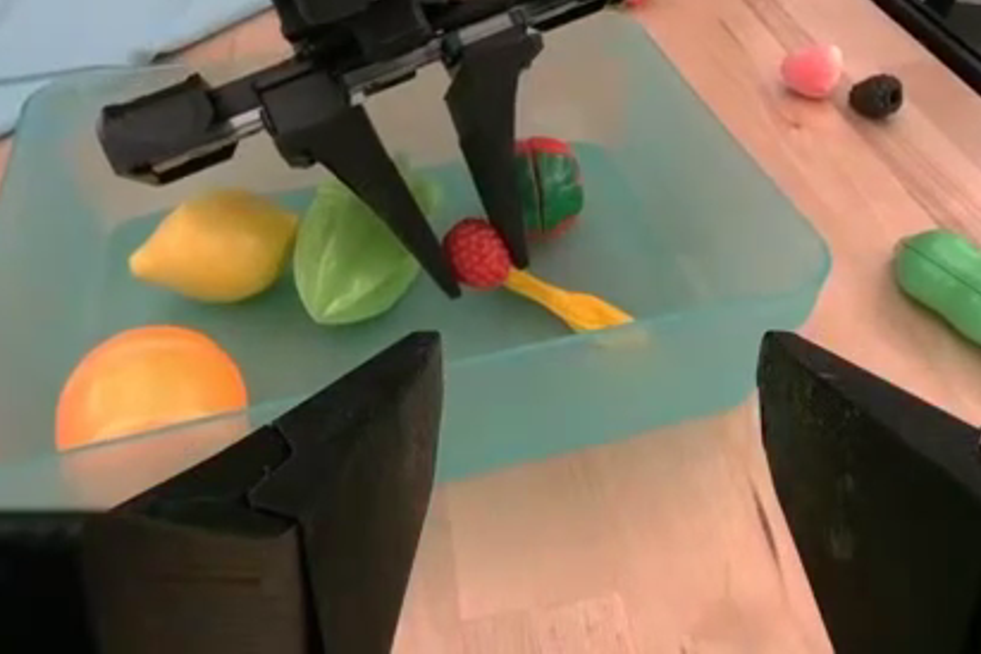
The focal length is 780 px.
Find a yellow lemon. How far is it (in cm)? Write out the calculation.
Pixel: (220, 242)
Edges: (159, 224), (283, 267)
Span in pixels = √((283 - 159)² + (267 - 224)²) = 131 px
Actual span ≈ 4.7 cm
Distance = focal length × actual span / span in pixels = 780 × 4.7 / 131 = 28.0 cm
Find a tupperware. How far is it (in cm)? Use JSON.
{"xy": [767, 249], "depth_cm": 27.8}
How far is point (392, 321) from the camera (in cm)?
30.0
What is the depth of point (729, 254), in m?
0.30
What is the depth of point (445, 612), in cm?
21.8
